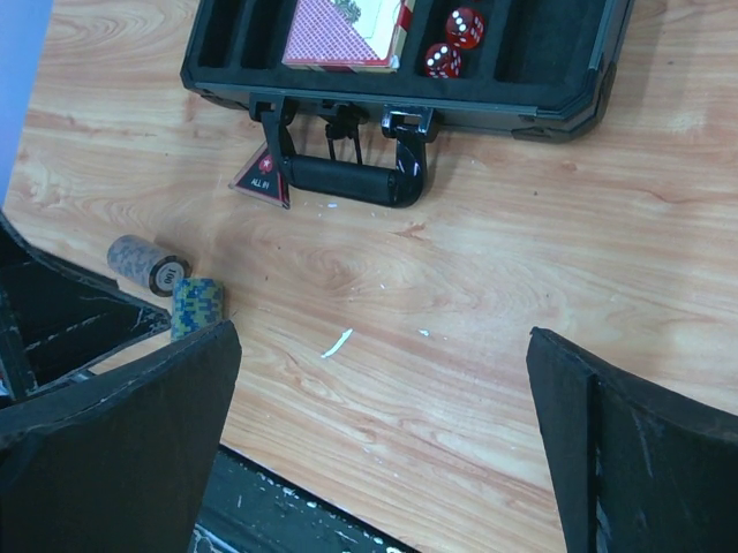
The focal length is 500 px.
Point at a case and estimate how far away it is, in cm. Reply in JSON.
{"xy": [529, 92], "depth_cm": 26.6}
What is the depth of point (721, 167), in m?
0.266
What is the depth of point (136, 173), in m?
0.508
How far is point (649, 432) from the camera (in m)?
0.074
